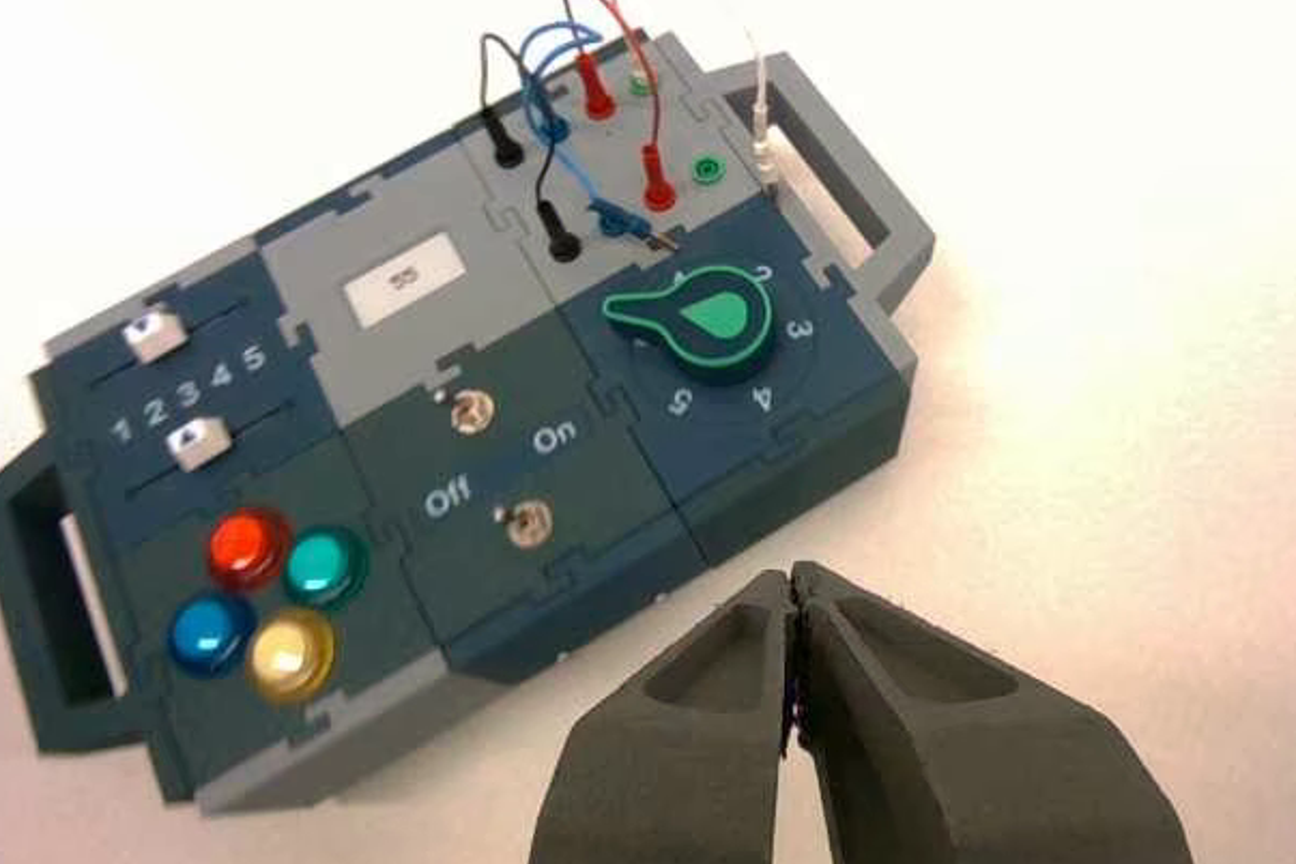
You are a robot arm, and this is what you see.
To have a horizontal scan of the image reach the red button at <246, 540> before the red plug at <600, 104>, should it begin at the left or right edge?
left
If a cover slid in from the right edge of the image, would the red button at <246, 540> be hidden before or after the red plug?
after
